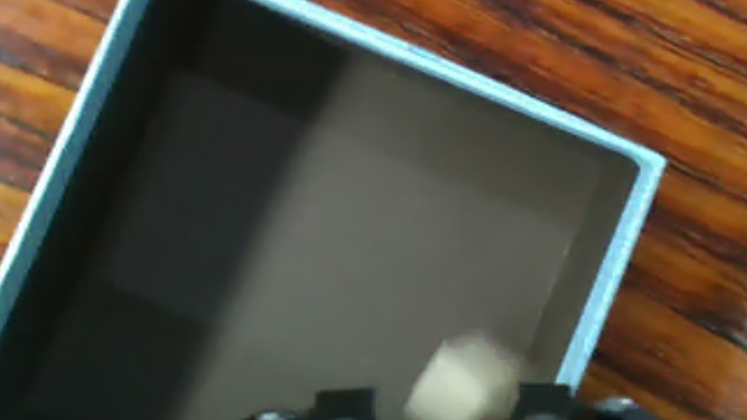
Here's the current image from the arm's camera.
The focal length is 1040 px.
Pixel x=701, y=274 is 0.00 metres above the work surface.
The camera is 0.34 metres above the work surface.
